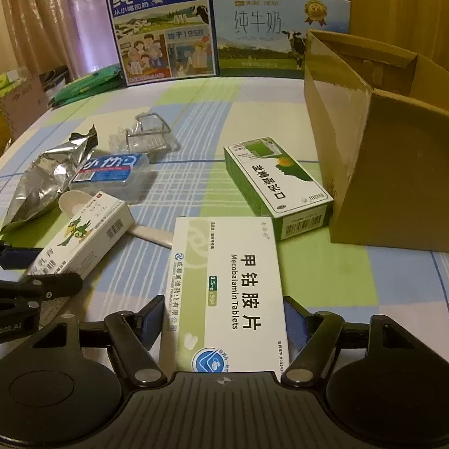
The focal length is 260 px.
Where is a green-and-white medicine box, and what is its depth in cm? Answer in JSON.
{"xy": [225, 322], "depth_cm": 12.5}
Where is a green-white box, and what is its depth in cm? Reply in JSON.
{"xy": [276, 187], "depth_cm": 20.2}
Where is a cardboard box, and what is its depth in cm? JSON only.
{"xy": [77, 248], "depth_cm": 17.7}
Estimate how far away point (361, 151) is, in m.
0.130
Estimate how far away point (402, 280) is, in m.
0.170
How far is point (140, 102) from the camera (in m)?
0.422
